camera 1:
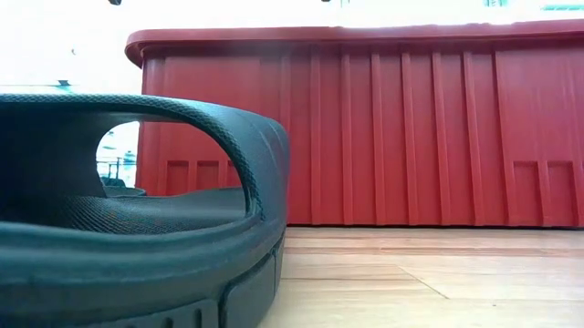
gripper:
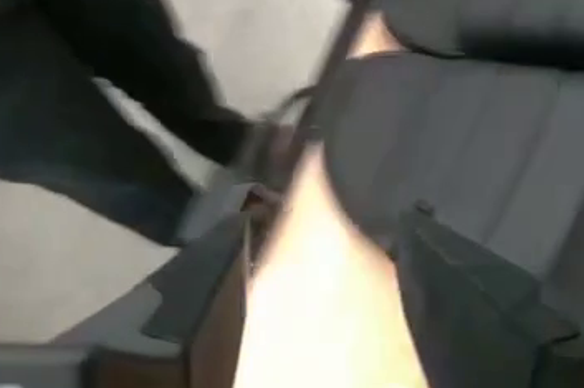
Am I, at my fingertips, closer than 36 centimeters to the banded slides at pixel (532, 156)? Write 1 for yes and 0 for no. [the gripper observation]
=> 1
